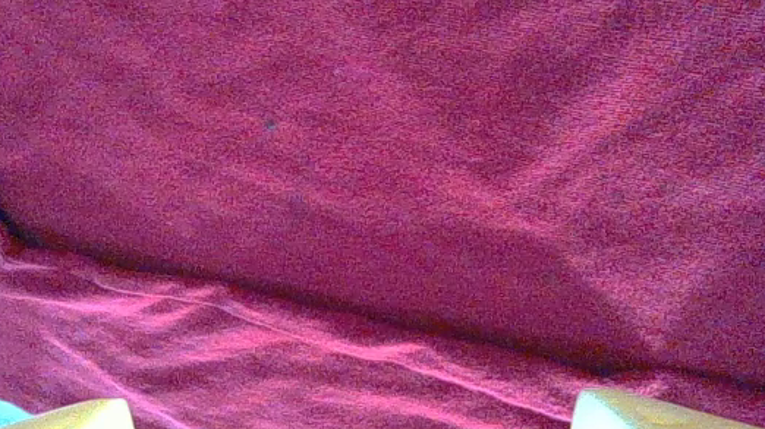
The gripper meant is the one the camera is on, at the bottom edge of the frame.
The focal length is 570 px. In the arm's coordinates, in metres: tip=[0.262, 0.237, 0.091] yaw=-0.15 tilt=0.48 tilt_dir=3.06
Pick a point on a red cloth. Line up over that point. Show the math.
Red cloth: pixel (463, 101)
Going straight down, the gripper lands at: (478, 220)
Error right in the image ≈ -0.006 m
Error up in the image ≈ 0.032 m
Image right, in the arm's axes = (cos(yaw), sin(yaw)) = (cos(-0.15), sin(-0.15)) = (0.989, -0.149)
Image up, in the arm's axes = (-sin(yaw), cos(yaw)) = (0.149, 0.989)
Move = error right × image right + error up × image up = -0.006 × (0.989, -0.149) + 0.032 × (0.149, 0.989) = (-0.001, 0.033) m
Goal = tip + move = (0.262, 0.237) + (-0.001, 0.033) = (0.261, 0.270) m
Length of the move = √((-0.001)² + 0.033²) = 0.033 m
Already lined up (within 0.02 m)? 0.033 ≥ 0.02, so no
